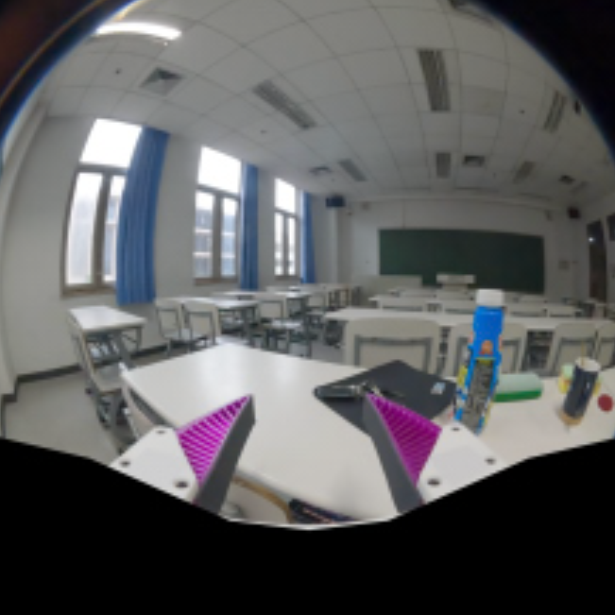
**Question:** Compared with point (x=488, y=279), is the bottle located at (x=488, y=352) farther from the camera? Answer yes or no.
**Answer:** no

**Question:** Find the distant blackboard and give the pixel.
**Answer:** (x=460, y=253)

